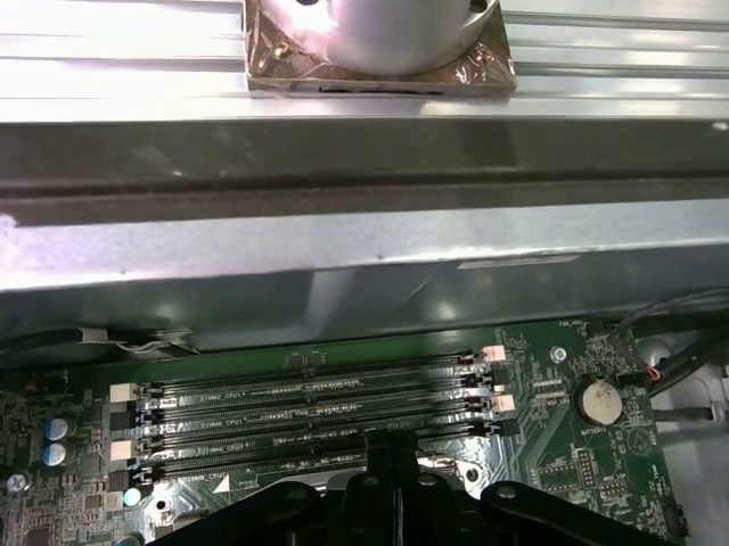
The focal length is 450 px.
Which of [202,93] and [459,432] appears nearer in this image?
[459,432]

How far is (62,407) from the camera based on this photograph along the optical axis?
6.92 inches

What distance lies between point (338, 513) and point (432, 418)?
0.339 feet

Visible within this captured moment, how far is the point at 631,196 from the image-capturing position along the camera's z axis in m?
0.06

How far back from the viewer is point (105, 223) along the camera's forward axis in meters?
0.05

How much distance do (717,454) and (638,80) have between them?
234mm

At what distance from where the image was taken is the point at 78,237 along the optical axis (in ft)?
0.16

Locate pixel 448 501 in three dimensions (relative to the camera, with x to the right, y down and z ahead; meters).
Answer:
(0.020, 0.051, 0.103)

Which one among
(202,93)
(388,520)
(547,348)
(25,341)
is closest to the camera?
(388,520)

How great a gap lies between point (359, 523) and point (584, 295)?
12.0 centimetres

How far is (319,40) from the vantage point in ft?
0.80

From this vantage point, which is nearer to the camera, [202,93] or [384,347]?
[384,347]

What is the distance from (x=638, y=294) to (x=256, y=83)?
8.39 inches

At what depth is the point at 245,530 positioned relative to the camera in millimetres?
91

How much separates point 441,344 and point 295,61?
173 millimetres

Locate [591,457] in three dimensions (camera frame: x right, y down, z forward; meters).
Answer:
(0.105, 0.082, 0.204)

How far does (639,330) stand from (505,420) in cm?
11.1

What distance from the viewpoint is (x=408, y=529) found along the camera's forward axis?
105 millimetres

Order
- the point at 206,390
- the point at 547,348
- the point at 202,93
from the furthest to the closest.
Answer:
the point at 202,93 → the point at 547,348 → the point at 206,390

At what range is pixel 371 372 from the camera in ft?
0.65

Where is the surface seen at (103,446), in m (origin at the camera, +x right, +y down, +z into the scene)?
(-0.101, 0.066, 0.174)

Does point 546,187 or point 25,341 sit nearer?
point 546,187

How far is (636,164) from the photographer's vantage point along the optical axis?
0.06 m
